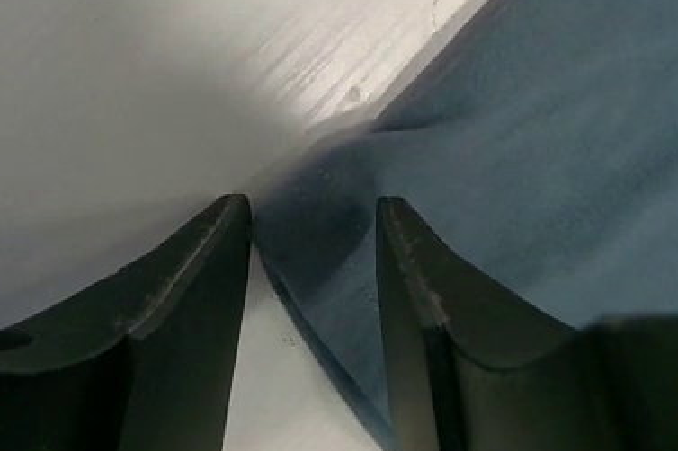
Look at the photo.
the cloth @ (675, 123) fingertip range (mm) ... 99
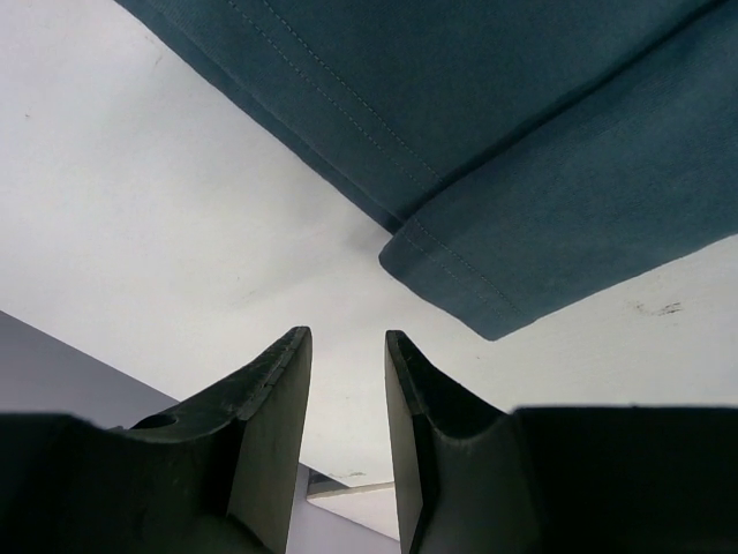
the blue-grey cloth @ (503, 132) fingertip range (mm) ... 78
